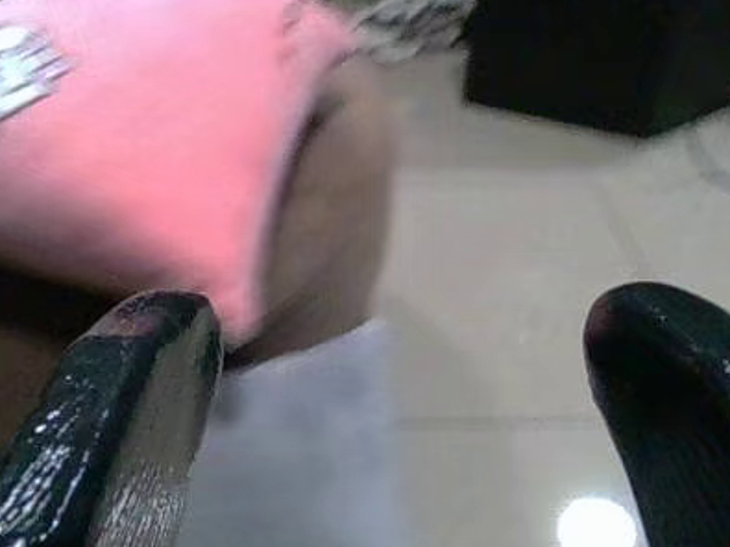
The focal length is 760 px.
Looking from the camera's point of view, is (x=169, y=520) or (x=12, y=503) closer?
(x=12, y=503)

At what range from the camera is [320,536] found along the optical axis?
0.497 m

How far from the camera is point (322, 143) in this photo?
2.317ft

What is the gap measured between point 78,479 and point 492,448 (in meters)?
0.893

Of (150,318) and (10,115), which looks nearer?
(150,318)

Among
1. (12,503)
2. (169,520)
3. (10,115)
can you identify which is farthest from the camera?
(10,115)

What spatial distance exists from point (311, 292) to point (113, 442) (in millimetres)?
571

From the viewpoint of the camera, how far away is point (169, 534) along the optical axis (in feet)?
0.276

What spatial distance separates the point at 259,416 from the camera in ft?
1.672

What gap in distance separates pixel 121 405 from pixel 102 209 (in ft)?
1.246

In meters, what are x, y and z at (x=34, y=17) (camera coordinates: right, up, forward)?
(-0.217, 0.168, 0.481)

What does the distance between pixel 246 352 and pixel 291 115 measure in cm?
18.3

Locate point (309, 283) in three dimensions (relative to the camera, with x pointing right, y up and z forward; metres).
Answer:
(-0.047, -0.009, 0.629)

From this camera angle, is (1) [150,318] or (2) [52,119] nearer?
(1) [150,318]

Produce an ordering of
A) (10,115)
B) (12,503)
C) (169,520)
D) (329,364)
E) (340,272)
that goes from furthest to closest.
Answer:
(340,272) > (329,364) > (10,115) > (169,520) > (12,503)

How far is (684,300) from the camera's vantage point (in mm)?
90

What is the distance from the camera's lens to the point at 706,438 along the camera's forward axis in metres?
0.075

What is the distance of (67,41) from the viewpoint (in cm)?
47.1

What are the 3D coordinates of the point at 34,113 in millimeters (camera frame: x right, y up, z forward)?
(-194, 94, 432)

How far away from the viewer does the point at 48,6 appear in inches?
19.56

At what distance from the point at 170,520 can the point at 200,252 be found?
14.30 inches

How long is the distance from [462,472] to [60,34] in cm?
64.7

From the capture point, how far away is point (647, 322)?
0.289 ft
